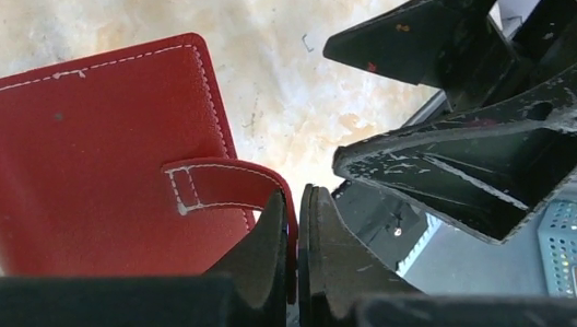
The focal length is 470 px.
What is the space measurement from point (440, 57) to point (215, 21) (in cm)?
14.6

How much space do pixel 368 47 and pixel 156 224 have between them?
153 mm

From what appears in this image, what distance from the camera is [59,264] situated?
16.7 centimetres

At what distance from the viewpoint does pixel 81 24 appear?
247 mm

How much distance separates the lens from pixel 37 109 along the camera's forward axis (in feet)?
0.489

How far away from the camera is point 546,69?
203mm

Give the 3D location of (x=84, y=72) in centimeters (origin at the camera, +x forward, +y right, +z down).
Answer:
(15.3, -6.6, -2.9)

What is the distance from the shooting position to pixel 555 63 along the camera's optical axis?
0.198 m

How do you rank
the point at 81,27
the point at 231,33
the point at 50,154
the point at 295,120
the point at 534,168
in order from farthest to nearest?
the point at 295,120
the point at 231,33
the point at 81,27
the point at 534,168
the point at 50,154

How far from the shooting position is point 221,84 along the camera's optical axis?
314 mm

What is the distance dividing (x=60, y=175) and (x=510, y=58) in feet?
0.673

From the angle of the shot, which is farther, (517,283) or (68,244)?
(517,283)

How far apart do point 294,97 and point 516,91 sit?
175mm

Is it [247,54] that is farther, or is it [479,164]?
[247,54]

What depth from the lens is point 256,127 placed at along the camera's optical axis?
1.109 ft

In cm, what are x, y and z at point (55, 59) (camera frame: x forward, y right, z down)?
(24.0, -11.9, -5.3)

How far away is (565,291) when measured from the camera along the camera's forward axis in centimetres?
78.3

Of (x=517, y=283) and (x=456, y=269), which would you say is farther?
(x=517, y=283)

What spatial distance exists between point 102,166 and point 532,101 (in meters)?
0.154

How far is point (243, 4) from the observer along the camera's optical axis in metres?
0.323

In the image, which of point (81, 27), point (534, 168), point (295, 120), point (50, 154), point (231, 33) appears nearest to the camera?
point (50, 154)

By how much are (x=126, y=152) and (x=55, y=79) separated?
32 mm

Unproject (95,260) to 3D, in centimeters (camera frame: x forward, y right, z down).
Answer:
(17.1, -6.8, 3.4)
